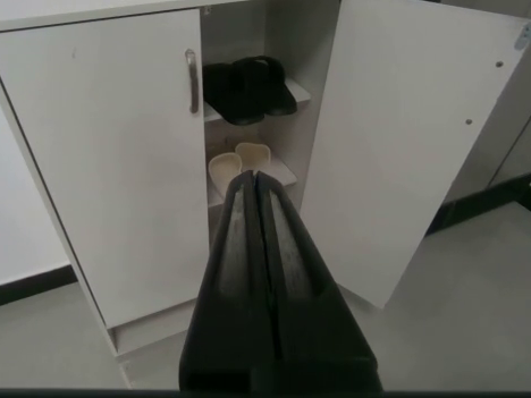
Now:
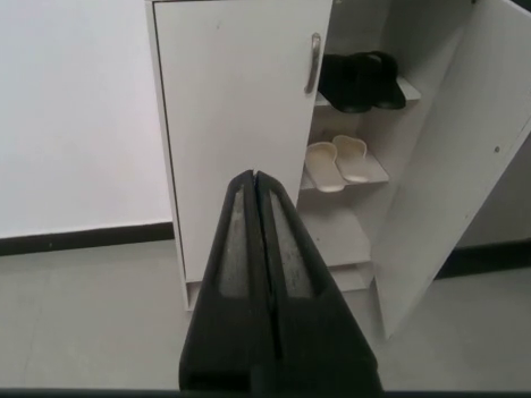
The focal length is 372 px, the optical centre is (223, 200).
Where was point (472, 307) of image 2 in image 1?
[393, 285]
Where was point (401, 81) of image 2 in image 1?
[289, 83]
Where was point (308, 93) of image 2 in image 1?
[194, 113]
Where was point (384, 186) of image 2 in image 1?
[292, 188]
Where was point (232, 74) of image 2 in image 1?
[102, 104]
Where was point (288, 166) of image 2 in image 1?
[190, 189]
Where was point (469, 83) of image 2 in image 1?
[351, 81]
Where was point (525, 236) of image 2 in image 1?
hidden
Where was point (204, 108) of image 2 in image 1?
[79, 146]
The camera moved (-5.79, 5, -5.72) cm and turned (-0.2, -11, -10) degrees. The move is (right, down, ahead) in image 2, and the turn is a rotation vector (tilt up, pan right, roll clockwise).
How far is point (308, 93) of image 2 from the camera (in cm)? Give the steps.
Match in image 1: (194, 113)
Lens distortion: small
With the camera's turn undone = (194, 113) rotated by (0.2, 11, 10) degrees = (281, 114)
Shift in x = 281 - 308 = -27 px
Pixels from centre = 281 - 223 = 58 px
Depth = (focal length * move right - pixels from centre * move ahead) / shift = (372 * (-5.79) - 58 * (-5.72)) / (-27) = (-2153.88 - (-331.76)) / (-27) = -1822.12 / (-27) = 67.5 cm
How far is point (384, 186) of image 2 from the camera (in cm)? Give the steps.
Match in image 1: (292, 188)
Lens distortion: small
With the camera's turn undone = (292, 188) rotated by (0.2, 11, 10) degrees = (370, 205)
Shift in y = 205 - 186 = 19 px
Pixels from centre = 205 - 200 = 5 px
Depth = (focal length * move down - pixels from centre * move ahead) / shift = (372 * 5 - 5 * (-5.72)) / 19 = (1860 - (-28.6)) / 19 = 1888.6 / 19 = 99.4 cm
